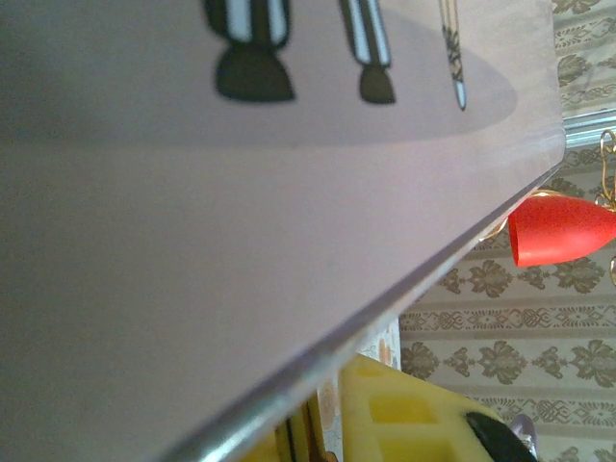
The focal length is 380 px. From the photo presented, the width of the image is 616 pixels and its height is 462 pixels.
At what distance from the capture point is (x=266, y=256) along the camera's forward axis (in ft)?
0.178

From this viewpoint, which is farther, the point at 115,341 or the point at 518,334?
the point at 518,334

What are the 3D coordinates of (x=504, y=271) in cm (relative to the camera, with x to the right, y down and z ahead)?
(33.7, 7.0, 64.9)

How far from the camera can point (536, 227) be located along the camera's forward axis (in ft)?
1.367

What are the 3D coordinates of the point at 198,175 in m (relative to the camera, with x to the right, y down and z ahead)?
(-0.014, -0.007, 0.047)

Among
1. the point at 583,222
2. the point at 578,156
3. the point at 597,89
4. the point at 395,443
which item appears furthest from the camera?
the point at 578,156

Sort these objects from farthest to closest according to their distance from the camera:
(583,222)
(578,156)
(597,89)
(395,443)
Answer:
(578,156), (597,89), (583,222), (395,443)

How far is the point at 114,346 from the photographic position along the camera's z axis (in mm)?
39

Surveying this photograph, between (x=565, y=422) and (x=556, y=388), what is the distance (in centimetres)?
4.5

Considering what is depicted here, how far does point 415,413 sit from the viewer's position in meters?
0.068

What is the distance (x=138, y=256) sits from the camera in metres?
0.041

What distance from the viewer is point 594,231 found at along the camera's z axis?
0.408 metres

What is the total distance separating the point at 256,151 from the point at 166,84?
0.015m

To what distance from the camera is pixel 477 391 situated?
0.601m

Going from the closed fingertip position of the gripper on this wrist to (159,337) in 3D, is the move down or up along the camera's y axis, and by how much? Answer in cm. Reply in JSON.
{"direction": "up", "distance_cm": 2.2}

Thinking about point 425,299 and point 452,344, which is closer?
point 452,344

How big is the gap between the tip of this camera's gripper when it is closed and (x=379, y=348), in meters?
0.427

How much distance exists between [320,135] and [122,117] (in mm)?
33

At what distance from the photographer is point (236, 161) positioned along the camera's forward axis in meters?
0.052

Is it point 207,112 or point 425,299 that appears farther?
point 425,299

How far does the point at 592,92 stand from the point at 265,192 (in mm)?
764

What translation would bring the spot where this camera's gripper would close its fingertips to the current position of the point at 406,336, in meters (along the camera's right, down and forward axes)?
(0.171, 0.155, 0.584)

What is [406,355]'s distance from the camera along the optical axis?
2.185ft

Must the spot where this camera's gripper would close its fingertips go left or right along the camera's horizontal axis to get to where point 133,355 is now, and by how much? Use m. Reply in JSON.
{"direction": "left", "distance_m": 0.021}

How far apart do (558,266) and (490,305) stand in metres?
0.128

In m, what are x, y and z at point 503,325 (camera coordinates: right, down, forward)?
(0.321, 0.157, 0.620)
